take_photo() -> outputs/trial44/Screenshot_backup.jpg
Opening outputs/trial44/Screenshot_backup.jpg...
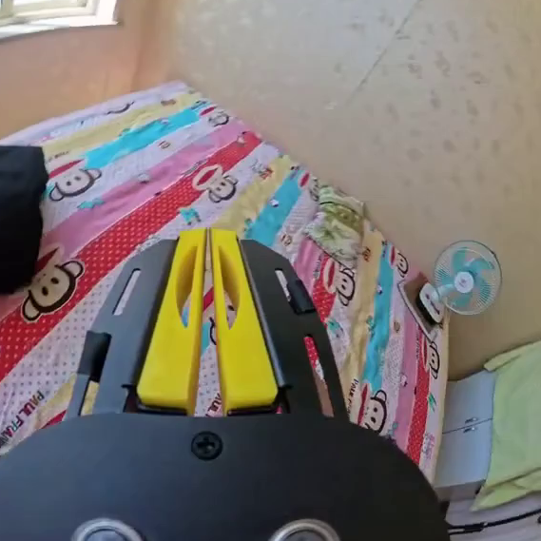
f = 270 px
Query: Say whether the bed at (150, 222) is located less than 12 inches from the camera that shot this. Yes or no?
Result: no
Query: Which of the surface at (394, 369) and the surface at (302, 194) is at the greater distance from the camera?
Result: the surface at (302, 194)
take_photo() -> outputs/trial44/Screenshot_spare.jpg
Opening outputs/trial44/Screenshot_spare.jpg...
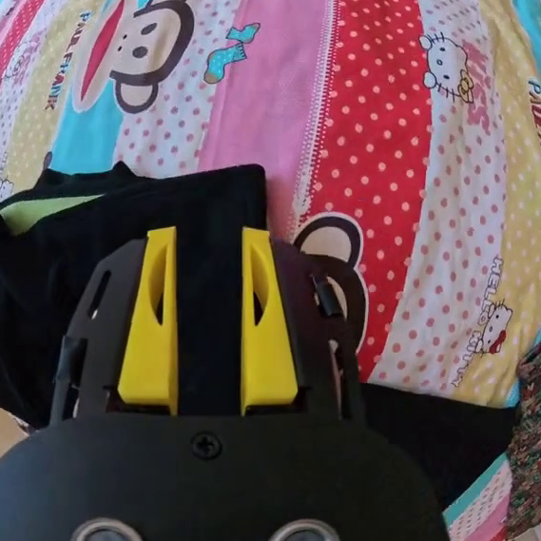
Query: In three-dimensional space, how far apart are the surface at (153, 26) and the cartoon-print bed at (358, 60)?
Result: 9.6 inches
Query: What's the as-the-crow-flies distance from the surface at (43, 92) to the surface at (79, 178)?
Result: 7.0 inches
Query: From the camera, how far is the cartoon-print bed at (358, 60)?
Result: 7.9 inches
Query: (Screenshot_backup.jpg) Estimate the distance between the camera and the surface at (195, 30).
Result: 40.5 inches
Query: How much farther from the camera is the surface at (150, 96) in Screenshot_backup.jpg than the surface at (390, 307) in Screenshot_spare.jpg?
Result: 32.5 inches
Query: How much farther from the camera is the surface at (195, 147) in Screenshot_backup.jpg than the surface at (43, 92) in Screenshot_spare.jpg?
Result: 31.8 inches
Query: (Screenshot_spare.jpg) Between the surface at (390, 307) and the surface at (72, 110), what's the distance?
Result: 16.4 inches
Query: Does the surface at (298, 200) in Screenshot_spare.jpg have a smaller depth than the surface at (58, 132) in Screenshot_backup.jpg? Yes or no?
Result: yes
